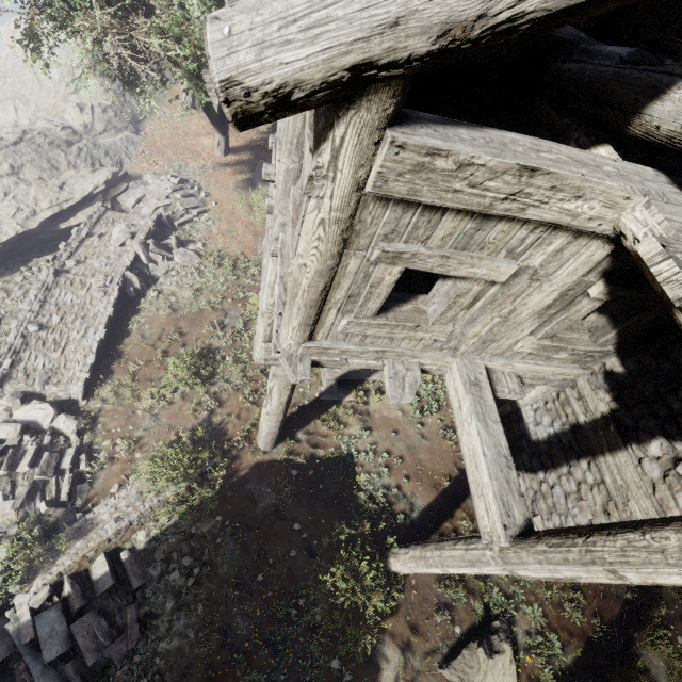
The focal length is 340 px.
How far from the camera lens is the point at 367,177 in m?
2.38

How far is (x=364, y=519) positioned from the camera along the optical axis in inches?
277

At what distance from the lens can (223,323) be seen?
990 centimetres

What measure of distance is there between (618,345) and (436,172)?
4187mm

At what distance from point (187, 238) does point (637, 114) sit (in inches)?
487

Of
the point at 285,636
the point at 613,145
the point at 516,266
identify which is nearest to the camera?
the point at 516,266

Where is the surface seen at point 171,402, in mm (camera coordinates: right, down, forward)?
(-4178, 1506, 8383)

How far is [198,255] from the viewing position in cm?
1152

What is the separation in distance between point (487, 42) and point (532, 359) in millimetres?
4273

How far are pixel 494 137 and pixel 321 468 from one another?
664 cm

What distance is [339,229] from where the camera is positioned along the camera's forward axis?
2.73m

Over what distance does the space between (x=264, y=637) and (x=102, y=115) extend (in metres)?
19.9

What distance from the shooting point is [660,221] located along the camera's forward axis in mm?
2453

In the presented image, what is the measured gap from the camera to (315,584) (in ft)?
20.4

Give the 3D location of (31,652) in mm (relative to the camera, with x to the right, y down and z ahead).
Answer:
(-5046, 5081, 5559)

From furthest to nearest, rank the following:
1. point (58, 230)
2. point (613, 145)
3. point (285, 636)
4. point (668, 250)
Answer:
1. point (58, 230)
2. point (613, 145)
3. point (285, 636)
4. point (668, 250)

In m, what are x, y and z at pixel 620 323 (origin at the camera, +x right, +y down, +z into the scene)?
(3.51, -0.22, 4.28)

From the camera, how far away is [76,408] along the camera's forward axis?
324 inches

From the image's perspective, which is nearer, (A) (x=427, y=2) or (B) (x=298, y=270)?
(A) (x=427, y=2)

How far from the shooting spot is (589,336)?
4.66 m

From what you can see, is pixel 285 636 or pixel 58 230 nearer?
pixel 285 636

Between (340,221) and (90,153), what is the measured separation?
16.2 meters
